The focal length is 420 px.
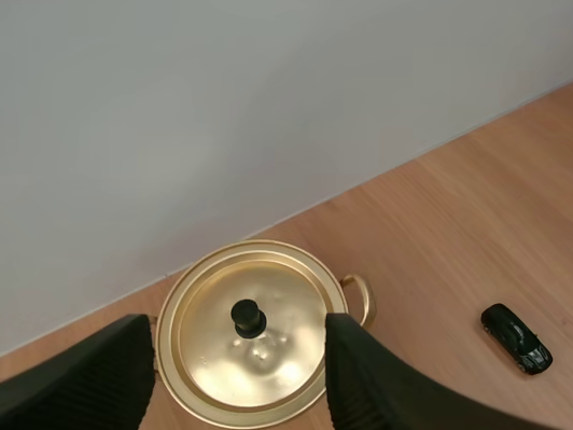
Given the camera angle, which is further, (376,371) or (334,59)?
(334,59)

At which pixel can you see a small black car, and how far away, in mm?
(517, 338), 375 mm

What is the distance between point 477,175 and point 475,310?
17.9 centimetres

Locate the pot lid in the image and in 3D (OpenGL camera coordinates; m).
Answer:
(280, 345), at (-0.005, -0.108, -0.344)

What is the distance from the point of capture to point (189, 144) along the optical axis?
1.202 ft

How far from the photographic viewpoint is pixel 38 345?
455mm

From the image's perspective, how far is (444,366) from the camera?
38.7 centimetres

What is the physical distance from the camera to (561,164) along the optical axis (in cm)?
50.5

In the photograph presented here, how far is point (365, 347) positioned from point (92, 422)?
5.9cm

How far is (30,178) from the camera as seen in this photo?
0.318 meters

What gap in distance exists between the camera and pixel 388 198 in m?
0.508

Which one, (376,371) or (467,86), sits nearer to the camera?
(376,371)

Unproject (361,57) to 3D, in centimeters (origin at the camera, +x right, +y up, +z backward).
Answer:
(6.8, 14.3, -38.5)

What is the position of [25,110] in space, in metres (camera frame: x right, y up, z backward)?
(-0.176, 0.070, -0.280)

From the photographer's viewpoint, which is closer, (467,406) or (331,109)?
(467,406)

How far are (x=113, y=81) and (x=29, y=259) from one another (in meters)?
0.192

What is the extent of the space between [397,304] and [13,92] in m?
0.374

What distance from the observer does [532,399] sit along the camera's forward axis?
36.2cm

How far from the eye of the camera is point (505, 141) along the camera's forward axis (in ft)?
1.761
